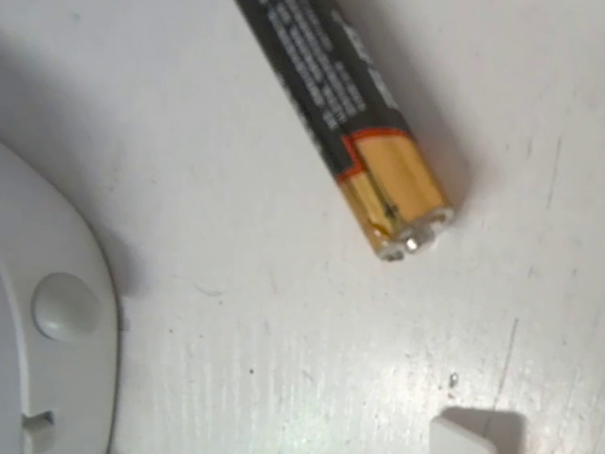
Input: Let me know the depth of the spot at <108, 36>. Roughly is fine.
Output: ~132 millimeters.
Input: distance from camera to the spot at <527, 162>? Roughly is fine.
Output: ~74 millimeters.
Input: Looking at this photo, what's the depth of the spot at <459, 373>? Roughly is fine.
Output: ~86 millimeters.
Input: Tell me if the spot at <178, 29> is farther away than the spot at <556, 179>. Reply YES or NO.
Output: YES.
Input: Tell me how much more distant the spot at <223, 312> is than the spot at <364, 347>. Roughly is fine.
Output: ~23 millimeters.
Input: Next, the distance between the spot at <459, 373> and the spot at <364, 347>. Roughly is fine.
Output: ~20 millimeters.
